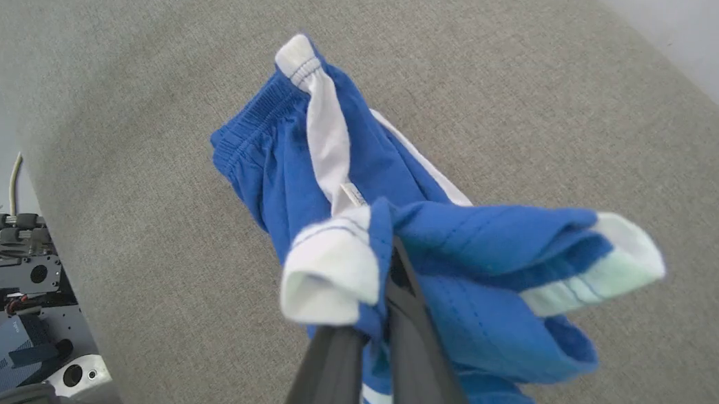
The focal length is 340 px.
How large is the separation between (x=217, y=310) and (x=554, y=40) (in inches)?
12.79

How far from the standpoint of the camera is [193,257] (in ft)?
0.767

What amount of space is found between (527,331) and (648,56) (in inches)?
12.09

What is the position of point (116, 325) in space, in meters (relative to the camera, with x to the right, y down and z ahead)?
(-0.166, 0.084, 0.237)

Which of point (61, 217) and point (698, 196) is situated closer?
point (698, 196)

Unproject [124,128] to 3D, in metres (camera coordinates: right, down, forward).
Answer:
(-0.179, -0.056, 0.266)

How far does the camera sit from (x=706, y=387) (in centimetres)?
18.5

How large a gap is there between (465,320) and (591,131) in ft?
0.736

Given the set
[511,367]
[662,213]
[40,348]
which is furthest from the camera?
[40,348]

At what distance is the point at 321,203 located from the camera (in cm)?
18.1

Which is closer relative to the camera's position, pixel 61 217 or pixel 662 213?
pixel 662 213

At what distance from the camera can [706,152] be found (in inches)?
9.37

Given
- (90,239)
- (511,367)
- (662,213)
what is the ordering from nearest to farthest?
(511,367) < (662,213) < (90,239)

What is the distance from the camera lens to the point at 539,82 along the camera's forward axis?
254 mm

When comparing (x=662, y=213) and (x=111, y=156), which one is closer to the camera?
(x=662, y=213)

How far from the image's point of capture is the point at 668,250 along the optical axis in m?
0.211

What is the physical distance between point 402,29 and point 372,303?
0.254 m

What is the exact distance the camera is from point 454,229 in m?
0.096

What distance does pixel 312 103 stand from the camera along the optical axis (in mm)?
171

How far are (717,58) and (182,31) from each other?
1.672ft

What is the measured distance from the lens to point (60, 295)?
46.4cm

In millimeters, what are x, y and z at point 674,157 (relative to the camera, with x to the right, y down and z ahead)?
(232, -33, 236)

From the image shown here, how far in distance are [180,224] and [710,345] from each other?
0.350 m
